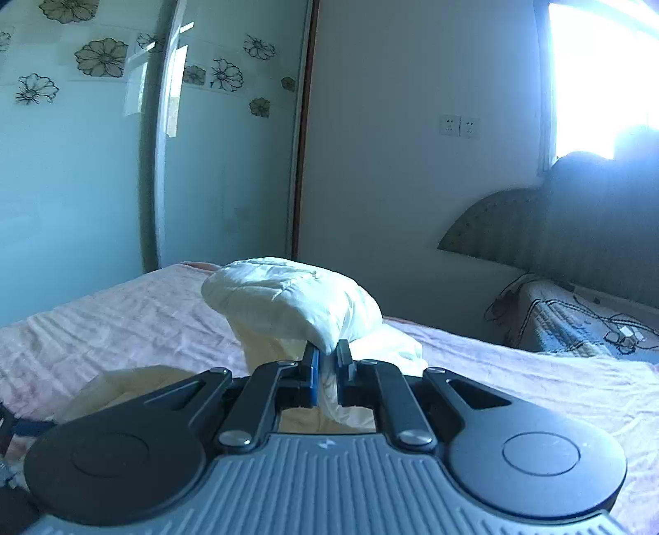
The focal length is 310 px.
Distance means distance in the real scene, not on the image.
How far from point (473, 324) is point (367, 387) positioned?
135.7cm

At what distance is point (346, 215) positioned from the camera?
145.3 centimetres

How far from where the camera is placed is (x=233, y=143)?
109.0 cm

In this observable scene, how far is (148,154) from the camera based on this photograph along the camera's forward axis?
810mm

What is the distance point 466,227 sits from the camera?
1181mm

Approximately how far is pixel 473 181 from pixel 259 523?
1.335 metres

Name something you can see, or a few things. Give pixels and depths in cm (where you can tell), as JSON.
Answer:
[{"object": "cable-strewn nightstand", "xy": [577, 325]}, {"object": "headboard", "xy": [536, 231], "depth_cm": 102.8}]

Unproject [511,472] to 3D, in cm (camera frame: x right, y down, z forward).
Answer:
(3.4, 3.6, 4.1)

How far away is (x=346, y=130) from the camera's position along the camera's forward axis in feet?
4.397

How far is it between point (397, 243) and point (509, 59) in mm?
1023

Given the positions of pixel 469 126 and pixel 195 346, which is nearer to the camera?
pixel 195 346

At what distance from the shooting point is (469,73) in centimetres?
101.2

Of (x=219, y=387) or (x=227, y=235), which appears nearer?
(x=219, y=387)

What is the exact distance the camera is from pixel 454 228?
120.8 cm

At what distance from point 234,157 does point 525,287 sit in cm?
120.7

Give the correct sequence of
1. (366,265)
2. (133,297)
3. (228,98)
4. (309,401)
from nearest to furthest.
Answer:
1. (309,401)
2. (133,297)
3. (228,98)
4. (366,265)

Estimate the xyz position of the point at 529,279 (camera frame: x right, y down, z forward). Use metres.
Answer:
(0.762, 0.013, 0.986)

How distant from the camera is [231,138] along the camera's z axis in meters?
1.069
